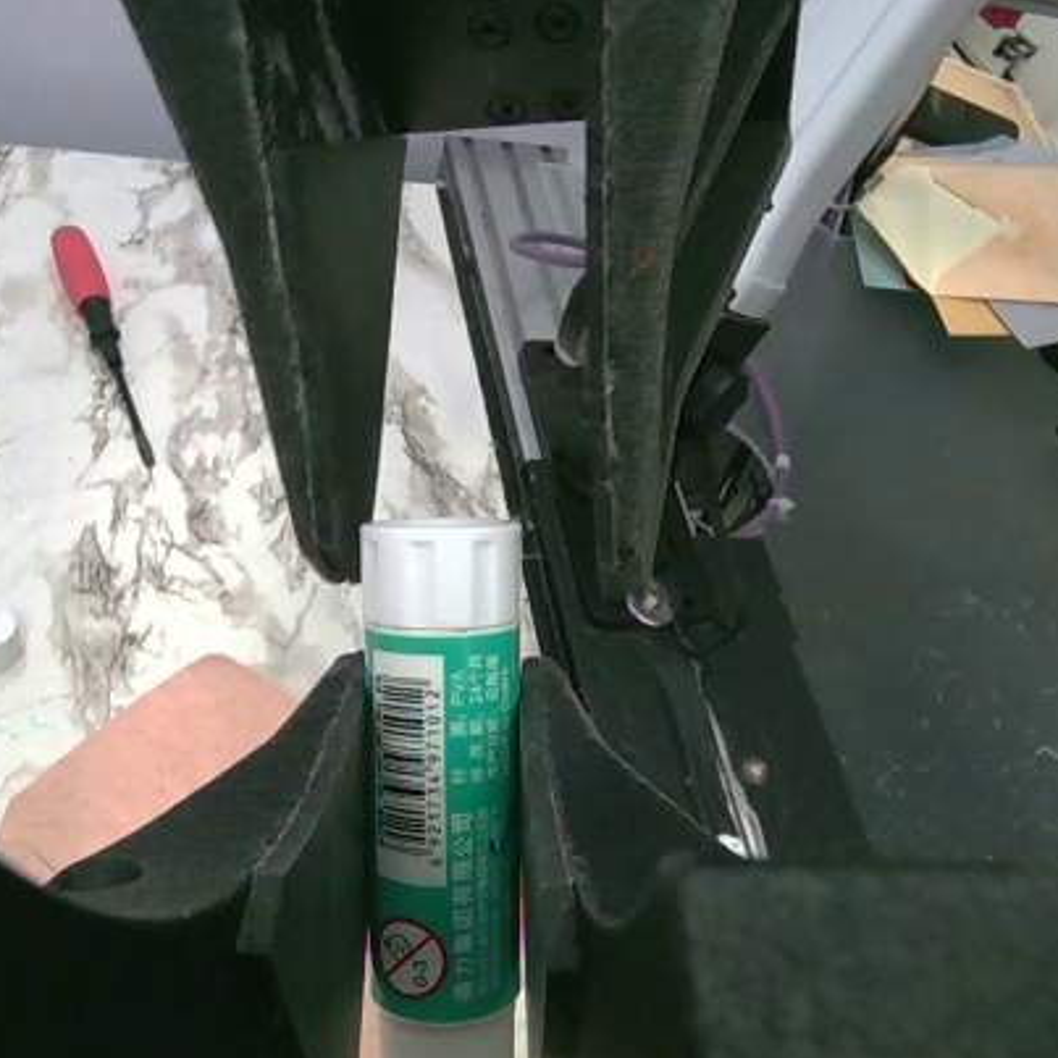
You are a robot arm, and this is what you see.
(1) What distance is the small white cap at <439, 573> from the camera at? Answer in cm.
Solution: I'd say 11.9 cm.
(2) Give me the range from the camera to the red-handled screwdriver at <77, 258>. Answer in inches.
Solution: I'd say 22.0 in.
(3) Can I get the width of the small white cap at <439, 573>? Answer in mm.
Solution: It measures about 12 mm.
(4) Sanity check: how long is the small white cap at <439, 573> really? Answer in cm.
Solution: close to 1.8 cm
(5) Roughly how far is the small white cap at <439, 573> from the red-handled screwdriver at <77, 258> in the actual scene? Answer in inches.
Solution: Close to 20.4 in.
